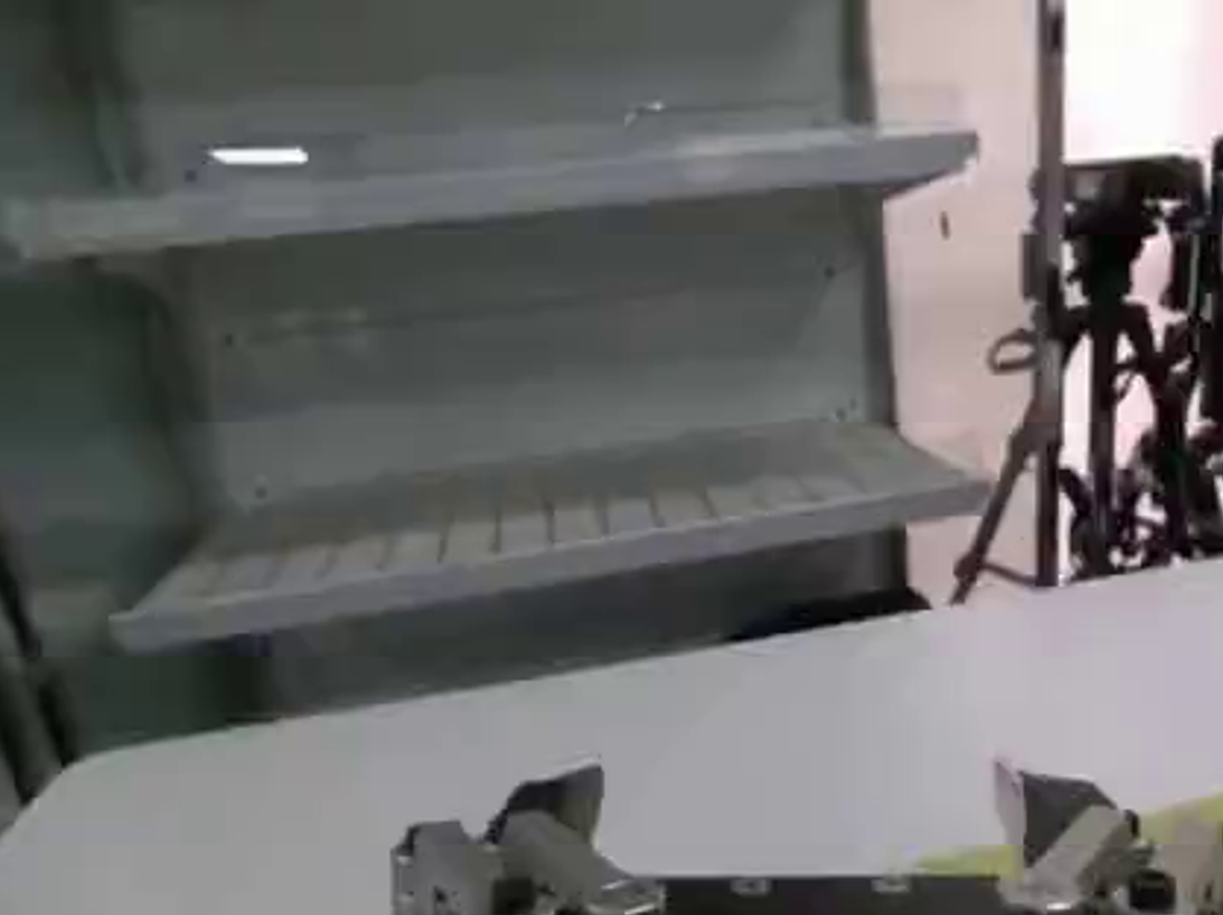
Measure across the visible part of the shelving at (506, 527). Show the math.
Physical size ≈ 87.2 cm
Endpoints: (159, 584), (932, 459)
Apparent size = √((932 − 159)² + (584 − 459)²) = 783 px
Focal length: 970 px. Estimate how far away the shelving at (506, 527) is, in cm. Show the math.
Distance from the camera = focal length × physical size ÷ apparent size = 970 × 87.2 ÷ 783 = 108.0 cm
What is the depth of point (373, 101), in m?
1.183
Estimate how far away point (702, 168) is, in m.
0.915
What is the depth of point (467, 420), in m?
1.292
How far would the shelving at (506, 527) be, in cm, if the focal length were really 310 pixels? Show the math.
Distance from the camera = focal length × physical size ÷ apparent size = 310 × 87.2 ÷ 783 = 34.5 cm
